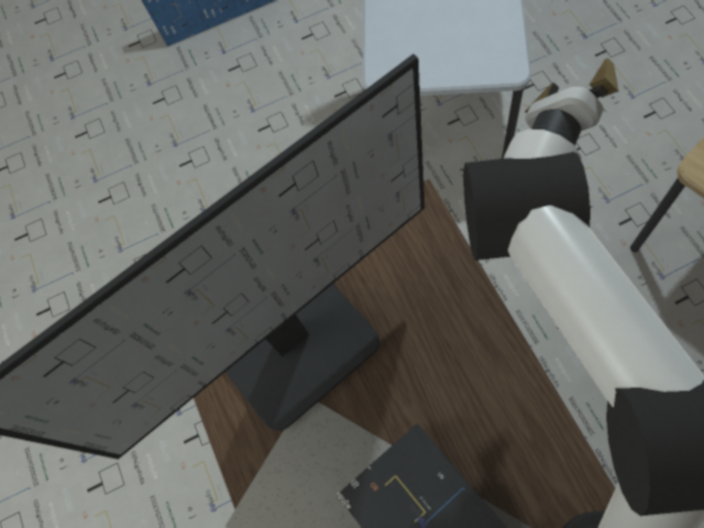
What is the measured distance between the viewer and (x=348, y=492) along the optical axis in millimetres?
888

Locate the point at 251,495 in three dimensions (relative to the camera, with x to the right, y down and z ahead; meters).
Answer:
(-0.147, 0.340, 0.962)

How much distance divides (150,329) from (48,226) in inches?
67.85

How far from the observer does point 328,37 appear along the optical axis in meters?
2.358

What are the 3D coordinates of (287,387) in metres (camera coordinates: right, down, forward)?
(-0.099, 0.191, 1.005)

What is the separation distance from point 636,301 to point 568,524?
45.4 cm

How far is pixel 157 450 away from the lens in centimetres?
187.2

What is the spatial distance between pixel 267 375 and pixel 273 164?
0.487 m

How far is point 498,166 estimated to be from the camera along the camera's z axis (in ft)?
2.087

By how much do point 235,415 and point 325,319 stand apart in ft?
0.657

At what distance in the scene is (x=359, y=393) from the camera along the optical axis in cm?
99.9

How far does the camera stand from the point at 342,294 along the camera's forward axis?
3.456ft

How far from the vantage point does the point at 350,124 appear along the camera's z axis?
646mm

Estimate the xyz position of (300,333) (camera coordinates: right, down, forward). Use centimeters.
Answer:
(-7.8, 10.8, 100.4)

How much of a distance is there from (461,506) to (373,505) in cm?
11.9

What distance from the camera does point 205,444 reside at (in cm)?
186.1

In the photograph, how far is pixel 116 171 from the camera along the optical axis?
2248 millimetres

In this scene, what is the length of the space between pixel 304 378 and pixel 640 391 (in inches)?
23.18
